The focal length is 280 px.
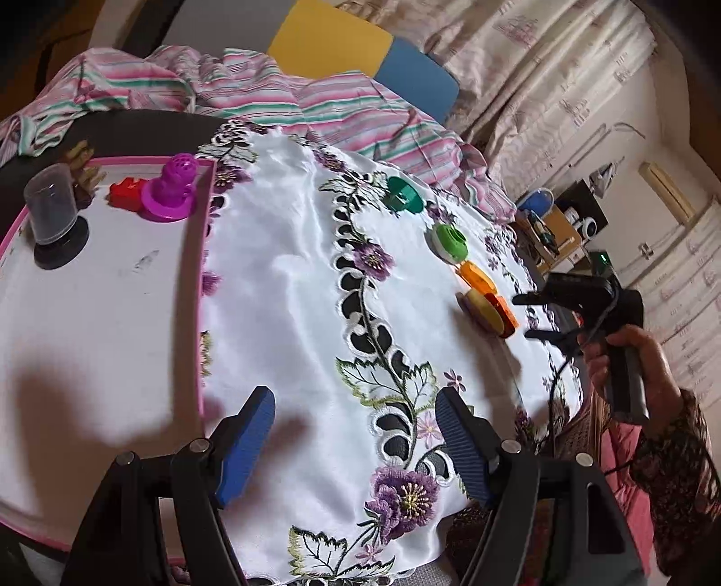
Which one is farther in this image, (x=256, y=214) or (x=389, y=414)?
(x=256, y=214)

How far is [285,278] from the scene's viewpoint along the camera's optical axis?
0.22 metres

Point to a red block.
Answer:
(126, 196)

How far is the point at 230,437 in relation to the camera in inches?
3.08

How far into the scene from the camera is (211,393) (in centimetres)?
14.0

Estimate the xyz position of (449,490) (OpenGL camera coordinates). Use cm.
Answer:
(7.6, -14.0, -18.0)

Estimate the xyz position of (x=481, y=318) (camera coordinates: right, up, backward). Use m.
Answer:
(0.167, -0.005, -0.338)

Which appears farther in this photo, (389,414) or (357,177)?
(357,177)

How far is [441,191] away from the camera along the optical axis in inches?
24.77

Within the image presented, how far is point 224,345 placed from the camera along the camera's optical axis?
6.34 inches

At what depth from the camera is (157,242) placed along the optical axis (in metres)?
0.17

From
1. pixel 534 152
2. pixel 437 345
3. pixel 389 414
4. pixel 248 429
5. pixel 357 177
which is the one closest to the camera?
pixel 248 429

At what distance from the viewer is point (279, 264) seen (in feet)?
0.73

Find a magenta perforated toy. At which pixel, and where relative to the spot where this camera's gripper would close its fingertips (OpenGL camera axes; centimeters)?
(171,194), offset (-14.9, 13.3, -4.4)

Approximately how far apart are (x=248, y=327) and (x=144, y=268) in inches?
3.61

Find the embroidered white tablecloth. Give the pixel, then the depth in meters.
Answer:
(289,280), 0.218 meters

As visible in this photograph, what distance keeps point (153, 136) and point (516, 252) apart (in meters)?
0.90

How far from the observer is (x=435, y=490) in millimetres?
176

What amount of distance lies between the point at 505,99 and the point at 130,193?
60.56 inches

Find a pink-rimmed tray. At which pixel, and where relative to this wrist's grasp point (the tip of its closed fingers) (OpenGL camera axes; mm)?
[135,323], offset (-137, 30, -3)

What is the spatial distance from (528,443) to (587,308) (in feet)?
0.59
